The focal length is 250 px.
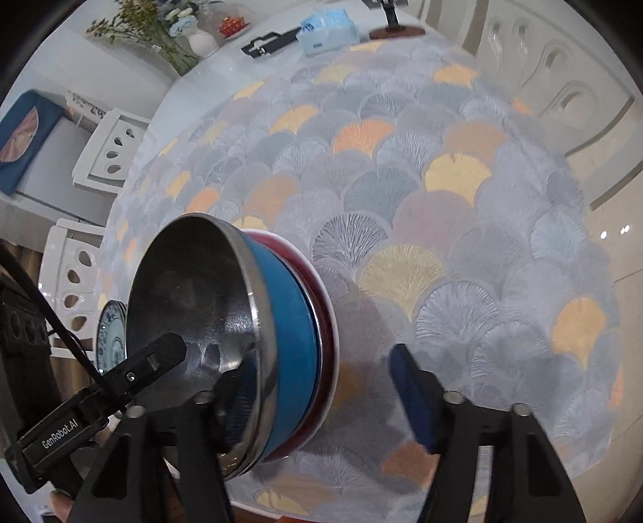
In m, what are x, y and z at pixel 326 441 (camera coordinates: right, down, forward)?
(0.002, 0.111, 0.151)

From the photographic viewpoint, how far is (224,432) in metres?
0.07

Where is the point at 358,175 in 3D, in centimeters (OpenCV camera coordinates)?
(2.8, -8.8, 18.3)

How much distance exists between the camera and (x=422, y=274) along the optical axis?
15.2cm

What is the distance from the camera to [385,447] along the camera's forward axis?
0.447 feet

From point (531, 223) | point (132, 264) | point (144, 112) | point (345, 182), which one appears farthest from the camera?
point (144, 112)

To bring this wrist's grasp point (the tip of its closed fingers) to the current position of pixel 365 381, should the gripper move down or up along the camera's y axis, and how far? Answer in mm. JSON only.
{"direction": "down", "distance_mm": 26}

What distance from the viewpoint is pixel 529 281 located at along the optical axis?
4.77 inches

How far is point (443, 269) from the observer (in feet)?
0.48

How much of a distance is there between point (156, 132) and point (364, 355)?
0.71m

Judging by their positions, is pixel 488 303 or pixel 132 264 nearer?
pixel 488 303

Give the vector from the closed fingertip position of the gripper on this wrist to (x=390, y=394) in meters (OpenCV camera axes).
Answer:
(0.042, 0.033, 0.014)

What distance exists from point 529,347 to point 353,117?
0.24m

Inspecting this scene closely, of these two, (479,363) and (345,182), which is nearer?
(479,363)

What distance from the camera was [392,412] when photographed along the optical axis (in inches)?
5.51

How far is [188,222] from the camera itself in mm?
102

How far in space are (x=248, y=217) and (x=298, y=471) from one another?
0.23 m

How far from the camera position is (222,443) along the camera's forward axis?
63 mm

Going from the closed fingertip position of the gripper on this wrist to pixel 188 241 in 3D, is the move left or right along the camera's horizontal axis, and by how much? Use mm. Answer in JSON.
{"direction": "left", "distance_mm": 71}

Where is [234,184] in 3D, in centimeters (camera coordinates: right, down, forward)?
(-9.4, -10.8, 23.8)

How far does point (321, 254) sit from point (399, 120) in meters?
0.14

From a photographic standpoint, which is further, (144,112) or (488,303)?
(144,112)

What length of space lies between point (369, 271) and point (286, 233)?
3.04 inches

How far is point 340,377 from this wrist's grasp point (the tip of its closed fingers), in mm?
40

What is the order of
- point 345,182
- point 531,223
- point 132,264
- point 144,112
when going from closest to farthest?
1. point 531,223
2. point 345,182
3. point 132,264
4. point 144,112

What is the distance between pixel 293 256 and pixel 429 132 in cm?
16.3

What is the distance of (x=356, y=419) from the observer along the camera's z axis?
5.81 inches
